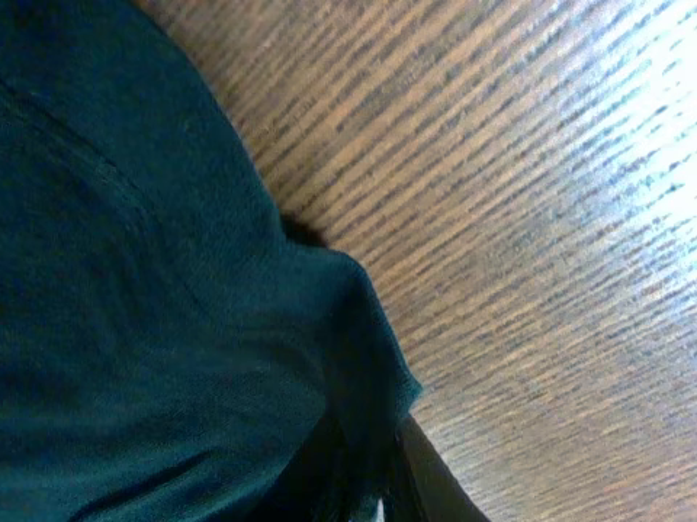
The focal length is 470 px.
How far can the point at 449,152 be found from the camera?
0.067 meters

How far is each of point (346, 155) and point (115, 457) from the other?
0.088 m

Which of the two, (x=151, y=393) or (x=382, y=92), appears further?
(x=151, y=393)

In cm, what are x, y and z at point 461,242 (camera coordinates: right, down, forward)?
(1.8, -0.3, 7.4)

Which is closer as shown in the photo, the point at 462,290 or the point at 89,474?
the point at 462,290

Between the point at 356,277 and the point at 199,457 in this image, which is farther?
the point at 199,457

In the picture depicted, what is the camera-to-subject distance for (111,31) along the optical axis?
2.50 inches

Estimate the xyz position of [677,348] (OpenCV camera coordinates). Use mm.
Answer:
(57, 15, 78)

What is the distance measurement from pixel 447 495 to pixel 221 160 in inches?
2.21

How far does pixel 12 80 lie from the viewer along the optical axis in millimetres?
69

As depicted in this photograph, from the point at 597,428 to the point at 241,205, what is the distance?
7.9 centimetres

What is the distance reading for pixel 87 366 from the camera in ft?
0.310

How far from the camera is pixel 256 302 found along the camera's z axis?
81 mm

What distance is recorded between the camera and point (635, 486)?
0.096 metres

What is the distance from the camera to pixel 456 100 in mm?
63

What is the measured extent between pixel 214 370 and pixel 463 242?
0.172 feet

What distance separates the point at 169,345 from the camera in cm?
8.8
